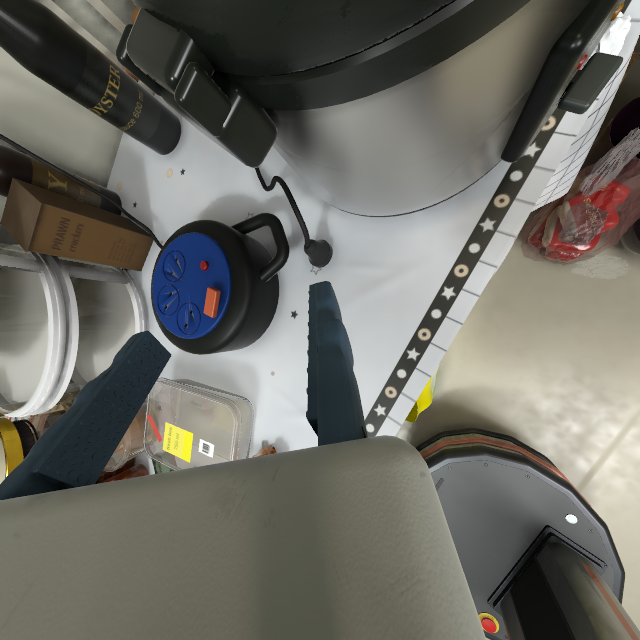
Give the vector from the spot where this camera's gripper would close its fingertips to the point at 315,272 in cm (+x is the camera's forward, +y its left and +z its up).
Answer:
(20.3, 0.3, 5.4)

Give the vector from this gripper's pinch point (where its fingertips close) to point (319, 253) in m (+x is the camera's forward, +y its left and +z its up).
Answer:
(0.172, -0.003, 0.071)

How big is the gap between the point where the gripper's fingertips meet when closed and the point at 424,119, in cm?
12.4

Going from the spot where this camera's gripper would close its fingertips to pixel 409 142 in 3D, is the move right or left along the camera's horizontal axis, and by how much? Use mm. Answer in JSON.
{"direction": "right", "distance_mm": 61}

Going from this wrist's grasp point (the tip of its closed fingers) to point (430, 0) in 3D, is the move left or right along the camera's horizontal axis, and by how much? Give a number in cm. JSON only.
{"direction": "right", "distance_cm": 4.1}

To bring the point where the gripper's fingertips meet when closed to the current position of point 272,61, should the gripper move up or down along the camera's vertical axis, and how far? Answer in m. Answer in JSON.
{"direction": "up", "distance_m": 0.102}

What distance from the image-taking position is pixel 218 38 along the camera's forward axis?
0.355 ft

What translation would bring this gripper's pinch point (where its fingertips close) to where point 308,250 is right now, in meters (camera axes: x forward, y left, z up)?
(0.158, 0.010, 0.071)

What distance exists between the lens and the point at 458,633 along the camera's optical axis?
0.03m

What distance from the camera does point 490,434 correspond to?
2.586 ft

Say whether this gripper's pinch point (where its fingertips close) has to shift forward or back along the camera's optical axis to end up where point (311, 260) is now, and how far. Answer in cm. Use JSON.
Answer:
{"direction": "forward", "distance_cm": 18.5}

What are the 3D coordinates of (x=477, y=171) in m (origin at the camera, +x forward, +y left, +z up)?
(0.226, -0.140, 0.132)

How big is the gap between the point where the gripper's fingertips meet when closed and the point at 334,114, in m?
0.11

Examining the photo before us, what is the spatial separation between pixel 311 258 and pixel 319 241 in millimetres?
24

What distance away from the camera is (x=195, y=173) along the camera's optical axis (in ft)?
1.40

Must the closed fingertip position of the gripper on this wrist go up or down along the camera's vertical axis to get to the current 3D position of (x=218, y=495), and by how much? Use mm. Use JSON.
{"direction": "down", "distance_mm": 45}

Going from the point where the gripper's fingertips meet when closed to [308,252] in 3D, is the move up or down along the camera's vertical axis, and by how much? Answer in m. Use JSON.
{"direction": "up", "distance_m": 0.069}

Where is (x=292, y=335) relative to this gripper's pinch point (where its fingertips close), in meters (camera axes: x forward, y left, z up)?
(0.215, 0.035, -0.031)

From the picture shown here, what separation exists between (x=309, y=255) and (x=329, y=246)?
0.109 ft

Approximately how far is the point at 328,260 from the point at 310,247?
0.04 metres
